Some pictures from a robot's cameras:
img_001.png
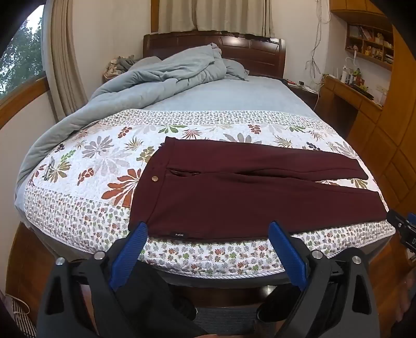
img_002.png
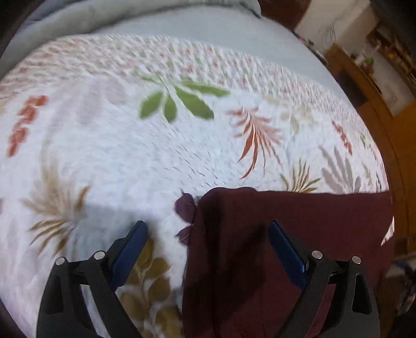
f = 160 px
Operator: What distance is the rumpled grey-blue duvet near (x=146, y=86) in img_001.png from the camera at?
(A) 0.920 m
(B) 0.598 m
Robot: (A)
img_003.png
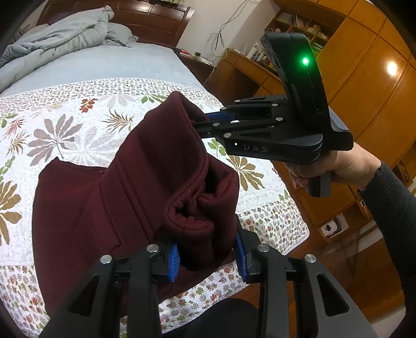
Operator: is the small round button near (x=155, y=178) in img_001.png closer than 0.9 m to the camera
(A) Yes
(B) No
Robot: (A)
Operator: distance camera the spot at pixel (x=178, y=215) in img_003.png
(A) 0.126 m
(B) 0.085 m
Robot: (B)
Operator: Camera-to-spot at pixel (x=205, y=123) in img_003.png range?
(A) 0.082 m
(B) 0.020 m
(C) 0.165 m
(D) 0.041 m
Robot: (C)
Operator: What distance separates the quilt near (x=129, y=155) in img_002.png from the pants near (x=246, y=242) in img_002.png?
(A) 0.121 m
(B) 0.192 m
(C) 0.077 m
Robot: (A)
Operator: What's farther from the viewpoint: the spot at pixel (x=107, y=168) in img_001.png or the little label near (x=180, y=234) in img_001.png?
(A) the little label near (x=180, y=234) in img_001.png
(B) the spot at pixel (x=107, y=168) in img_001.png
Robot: (B)
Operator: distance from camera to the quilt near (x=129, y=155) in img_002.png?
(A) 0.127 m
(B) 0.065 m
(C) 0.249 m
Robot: (A)
